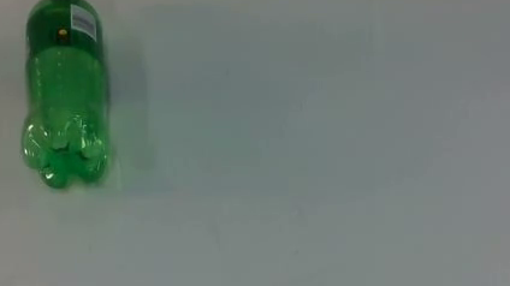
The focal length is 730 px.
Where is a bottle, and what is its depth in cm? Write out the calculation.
Location: (66, 143)
Endpoints: (27, 77), (106, 77)
Size in pixels = 106 - 27 = 79 px
True size ≈ 6.0 cm
Depth = focal length * true size / size in pixels = 730 * 6.0 / 79 = 55.4 cm
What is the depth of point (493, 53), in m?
0.632
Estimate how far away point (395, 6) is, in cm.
68.1
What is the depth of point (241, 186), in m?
0.543
